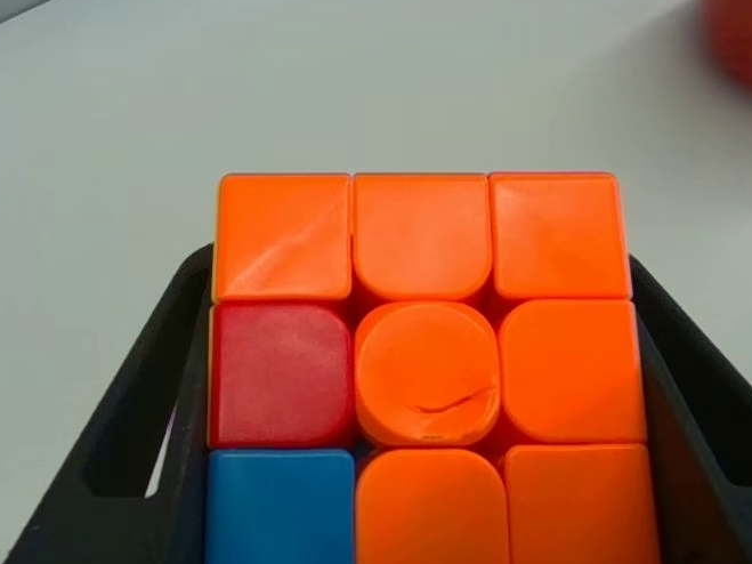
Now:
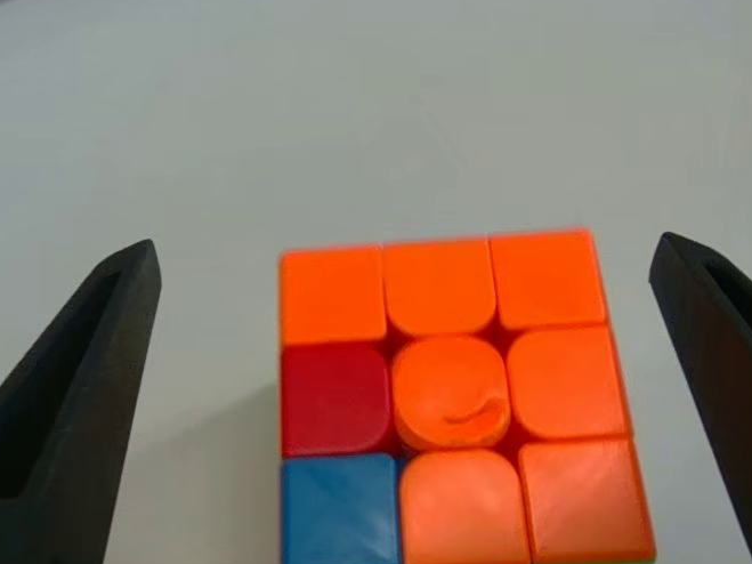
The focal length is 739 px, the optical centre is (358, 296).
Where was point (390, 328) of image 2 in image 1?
moved
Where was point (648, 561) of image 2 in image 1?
moved
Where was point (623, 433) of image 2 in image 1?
moved
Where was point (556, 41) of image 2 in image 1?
[351, 92]
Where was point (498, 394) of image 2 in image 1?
moved
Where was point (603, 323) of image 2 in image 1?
moved
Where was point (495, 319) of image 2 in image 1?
moved
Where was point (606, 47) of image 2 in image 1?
[392, 94]
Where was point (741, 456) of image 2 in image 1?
on the gripper
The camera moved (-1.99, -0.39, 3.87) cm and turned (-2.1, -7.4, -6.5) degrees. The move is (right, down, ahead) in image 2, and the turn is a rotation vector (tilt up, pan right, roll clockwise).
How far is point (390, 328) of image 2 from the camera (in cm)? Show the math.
Same point in image 1: it moved, so can't triangulate
Depth by eye ≈ 13.2 cm
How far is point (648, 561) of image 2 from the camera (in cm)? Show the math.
Same point in image 1: it moved, so can't triangulate
Depth by eye ≈ 11.2 cm
